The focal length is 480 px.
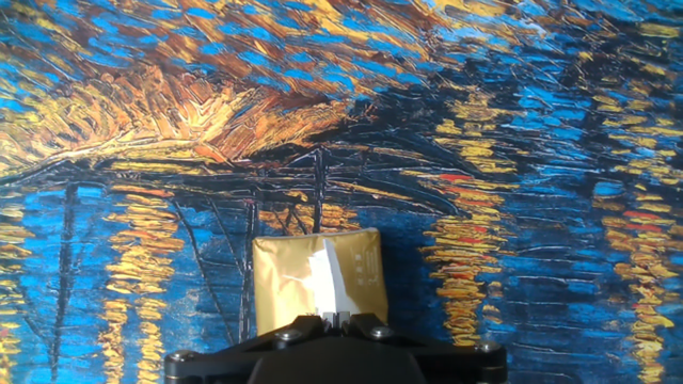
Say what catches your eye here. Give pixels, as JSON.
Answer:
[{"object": "napkin", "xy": [340, 271]}]

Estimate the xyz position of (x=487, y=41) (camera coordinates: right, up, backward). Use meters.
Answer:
(0.116, 0.119, -0.393)

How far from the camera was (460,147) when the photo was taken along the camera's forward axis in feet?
1.260

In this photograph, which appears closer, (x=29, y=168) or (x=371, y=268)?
(x=371, y=268)

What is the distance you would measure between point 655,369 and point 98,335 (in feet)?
1.396

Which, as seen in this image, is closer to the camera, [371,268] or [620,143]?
[371,268]

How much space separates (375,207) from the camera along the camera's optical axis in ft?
1.248

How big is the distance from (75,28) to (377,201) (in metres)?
0.286

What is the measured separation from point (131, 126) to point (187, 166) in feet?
0.185

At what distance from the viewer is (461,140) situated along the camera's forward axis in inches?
15.15

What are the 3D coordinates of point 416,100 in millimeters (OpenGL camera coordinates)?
(58, 70, -389)

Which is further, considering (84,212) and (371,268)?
(84,212)

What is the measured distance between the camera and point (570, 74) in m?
0.389

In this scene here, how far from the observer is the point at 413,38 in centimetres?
39.4

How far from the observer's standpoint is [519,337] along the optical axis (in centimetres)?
36.8

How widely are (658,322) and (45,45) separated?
534 millimetres

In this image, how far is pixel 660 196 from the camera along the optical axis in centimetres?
37.7

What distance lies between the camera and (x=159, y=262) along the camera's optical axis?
378 mm
